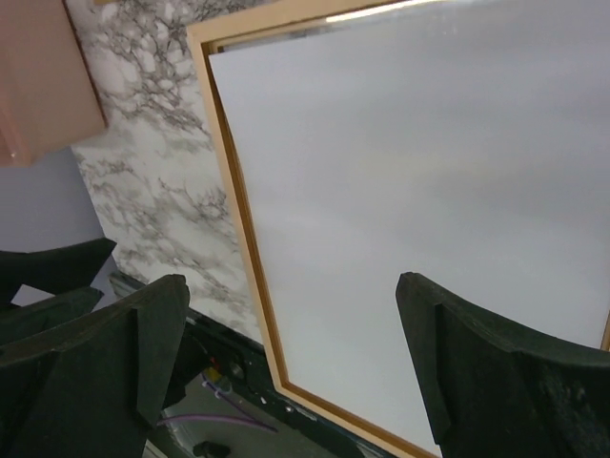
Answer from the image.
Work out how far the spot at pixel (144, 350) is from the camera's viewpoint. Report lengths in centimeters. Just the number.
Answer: 10.8
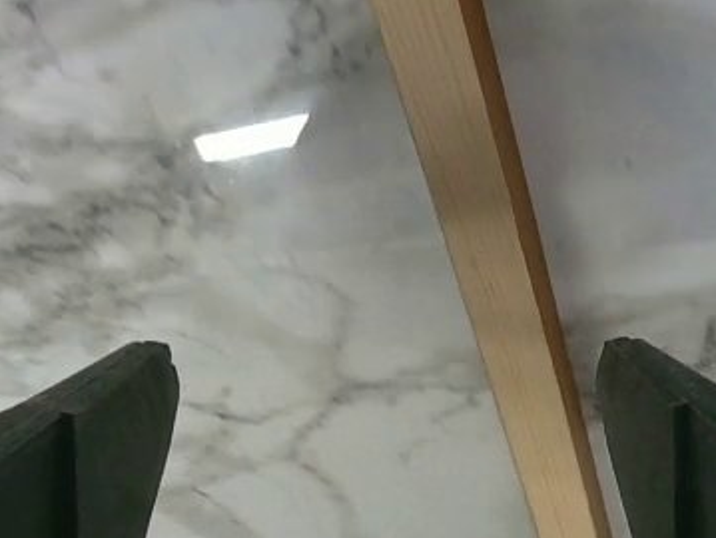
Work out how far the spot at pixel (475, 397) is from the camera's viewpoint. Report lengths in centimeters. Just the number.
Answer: 20.3
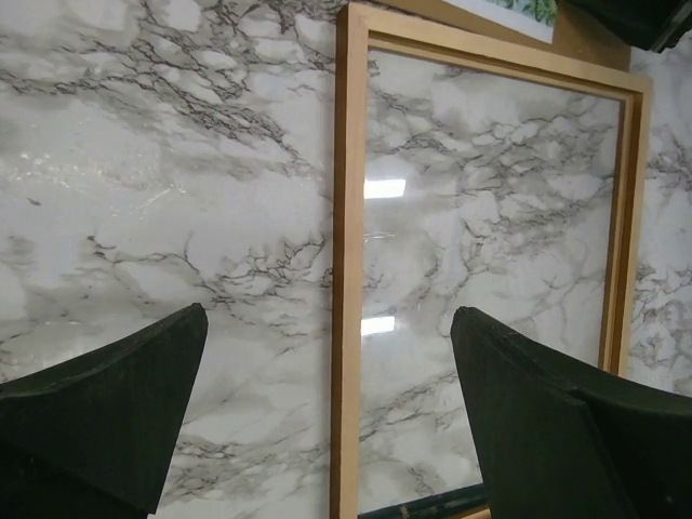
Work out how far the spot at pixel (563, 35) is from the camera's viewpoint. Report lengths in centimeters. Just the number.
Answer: 37.8
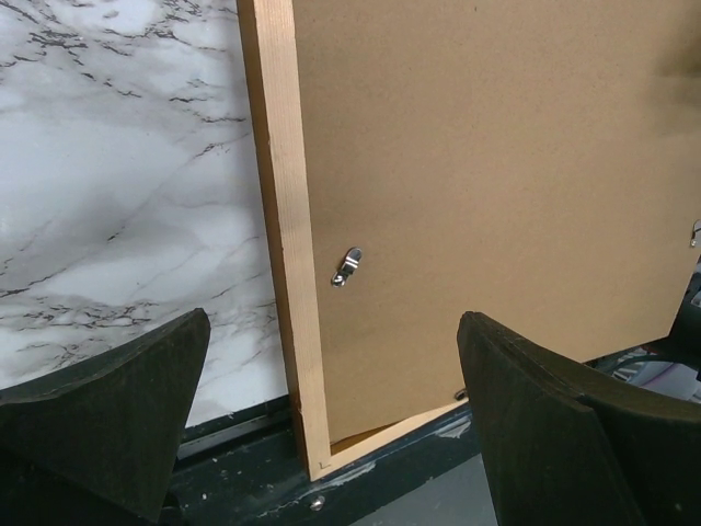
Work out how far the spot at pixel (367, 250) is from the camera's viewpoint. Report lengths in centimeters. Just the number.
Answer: 22.4
